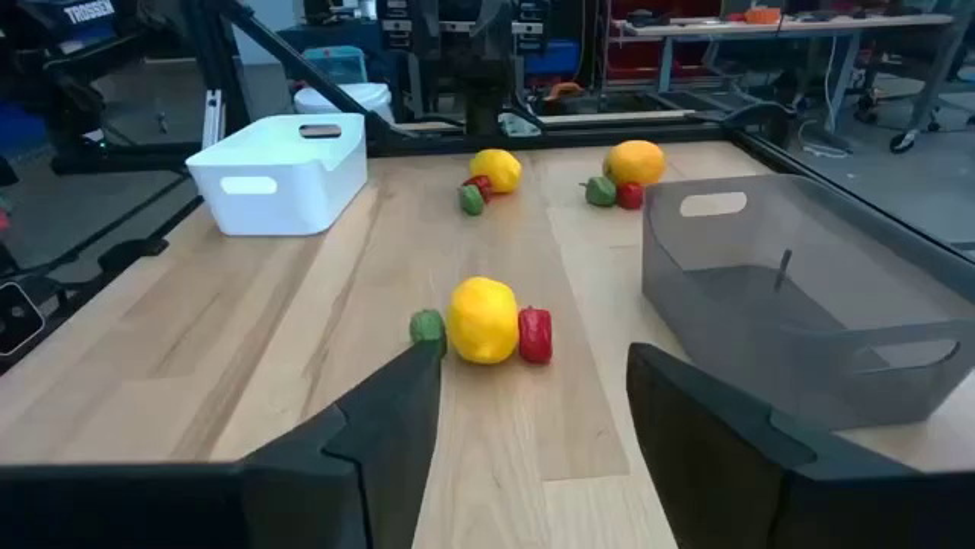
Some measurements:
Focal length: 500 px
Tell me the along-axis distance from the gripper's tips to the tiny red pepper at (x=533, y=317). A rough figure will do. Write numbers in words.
Twenty-one centimetres.
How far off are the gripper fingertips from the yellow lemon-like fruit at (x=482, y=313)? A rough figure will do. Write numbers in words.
Twenty-one centimetres.
